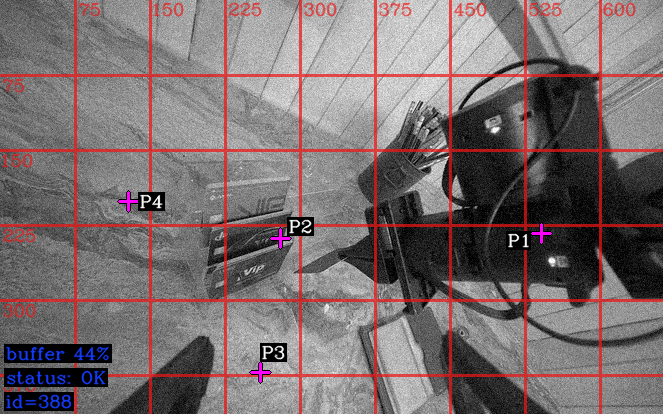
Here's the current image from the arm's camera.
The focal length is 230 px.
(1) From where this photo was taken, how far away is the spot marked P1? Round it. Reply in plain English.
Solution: The camera depth at the spot marked P1 is 14 centimeters.
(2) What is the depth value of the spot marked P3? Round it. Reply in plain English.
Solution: The distance from the camera to the spot marked P3 comes out to 23 centimeters.
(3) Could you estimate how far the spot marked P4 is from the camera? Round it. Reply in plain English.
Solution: Along the camera's viewing axis, the spot marked P4 is 24 centimeters out.
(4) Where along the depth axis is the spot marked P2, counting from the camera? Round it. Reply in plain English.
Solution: Relative to the camera, the spot marked P2 sits at a depth of 26 centimeters.
